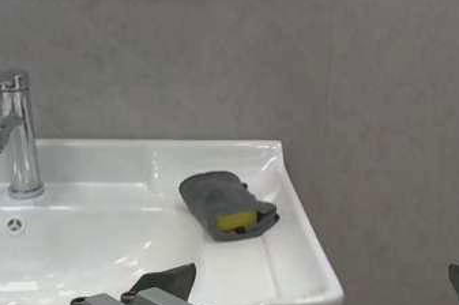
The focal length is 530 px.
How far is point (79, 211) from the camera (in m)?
0.786
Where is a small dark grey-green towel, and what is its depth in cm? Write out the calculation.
Pixel: (214, 195)
Edges: (204, 227), (245, 185)
Size in the image = sqrt((245 - 204)**2 + (227 - 185)**2) = 59 px
Real size ~ 8.3 cm
Distance = focal length * real size / size in the image = 530 * 8.3 / 59 = 74.6 cm
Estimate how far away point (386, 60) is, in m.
0.939
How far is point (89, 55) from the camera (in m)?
0.845
